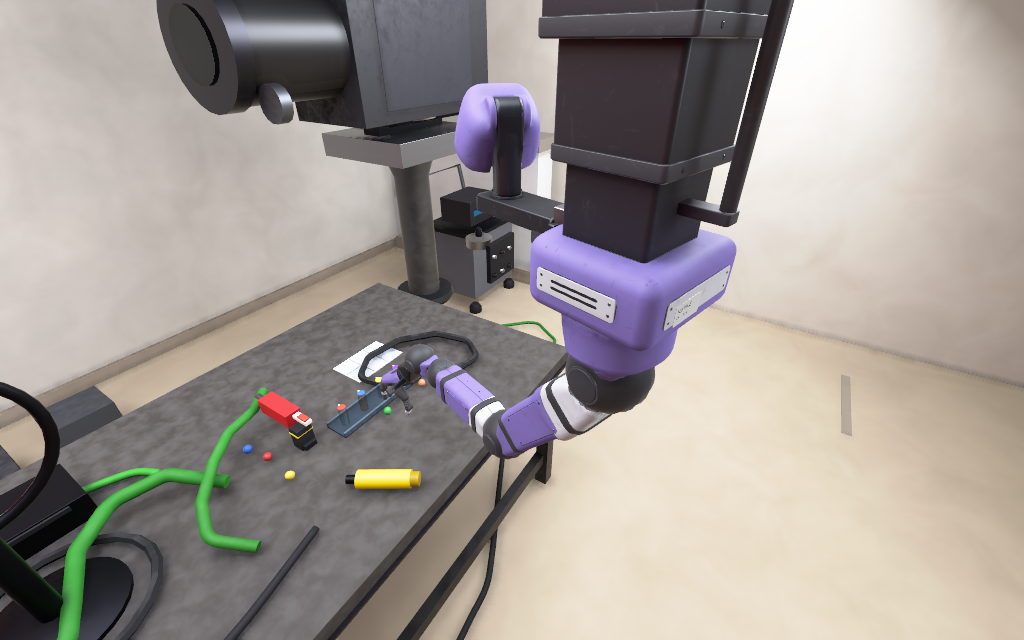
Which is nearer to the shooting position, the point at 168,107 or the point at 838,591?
the point at 838,591

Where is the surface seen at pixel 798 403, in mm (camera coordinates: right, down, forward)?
(1722, 502, 2674)

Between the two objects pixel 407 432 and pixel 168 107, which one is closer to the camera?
pixel 407 432

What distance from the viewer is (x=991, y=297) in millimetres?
2683

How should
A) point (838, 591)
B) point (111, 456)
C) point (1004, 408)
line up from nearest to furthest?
1. point (111, 456)
2. point (838, 591)
3. point (1004, 408)

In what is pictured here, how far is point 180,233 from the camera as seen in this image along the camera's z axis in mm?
3006

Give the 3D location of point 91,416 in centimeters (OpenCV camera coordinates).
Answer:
(-217.2, 49.9, 229.8)

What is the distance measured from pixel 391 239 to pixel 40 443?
3.016 m

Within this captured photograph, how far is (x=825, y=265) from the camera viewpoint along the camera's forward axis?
10.073 feet

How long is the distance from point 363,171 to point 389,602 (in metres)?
3.569

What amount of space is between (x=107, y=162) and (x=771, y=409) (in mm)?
4147

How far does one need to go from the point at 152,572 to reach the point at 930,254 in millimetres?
3945

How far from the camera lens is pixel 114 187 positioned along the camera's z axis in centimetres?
264.5

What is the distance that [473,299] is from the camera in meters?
3.752

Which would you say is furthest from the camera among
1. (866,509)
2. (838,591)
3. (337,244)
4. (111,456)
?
(337,244)

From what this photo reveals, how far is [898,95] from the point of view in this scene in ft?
8.220

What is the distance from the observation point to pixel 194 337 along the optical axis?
3.244 meters

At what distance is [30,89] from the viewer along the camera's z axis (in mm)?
2257

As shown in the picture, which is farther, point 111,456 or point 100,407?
point 100,407

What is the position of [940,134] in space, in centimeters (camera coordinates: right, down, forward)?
(239.5, -103.7, 248.7)

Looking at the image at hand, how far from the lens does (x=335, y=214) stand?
157.70 inches

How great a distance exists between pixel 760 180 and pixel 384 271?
3171 millimetres

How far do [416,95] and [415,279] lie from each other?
96.6 cm
